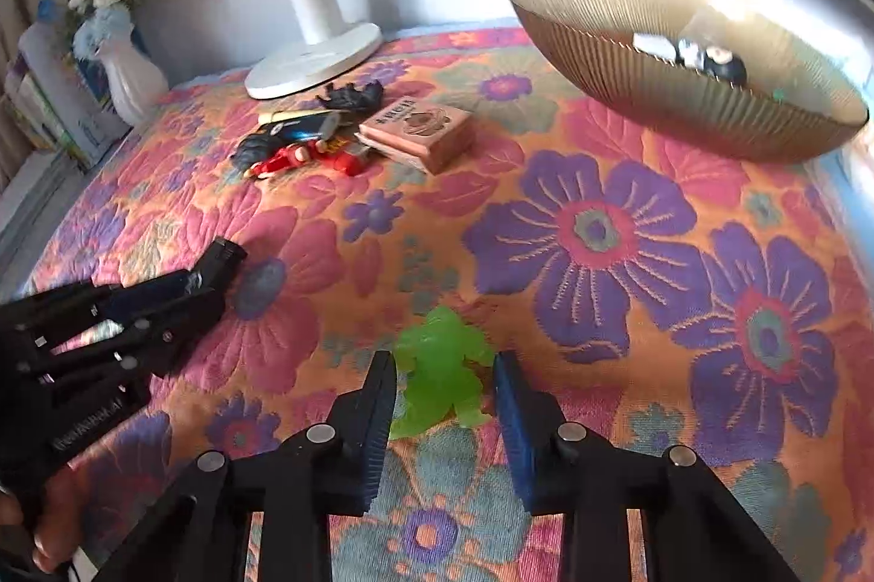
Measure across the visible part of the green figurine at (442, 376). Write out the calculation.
Physical size ≈ 3.9 cm
Opposite edges: (440, 420), (446, 307)
Apparent size = √((446 - 440)² + (420 - 307)²) = 113 px
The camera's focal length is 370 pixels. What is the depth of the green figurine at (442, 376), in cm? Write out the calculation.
Depth = focal length · physical size / apparent size = 370 · 3.9 / 113 = 12.8 cm
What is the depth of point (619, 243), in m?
0.15
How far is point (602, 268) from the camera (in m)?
0.14
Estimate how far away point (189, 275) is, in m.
0.17
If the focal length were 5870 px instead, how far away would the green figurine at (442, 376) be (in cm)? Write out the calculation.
Depth = focal length · physical size / apparent size = 5870 · 3.9 / 113 = 202.6 cm
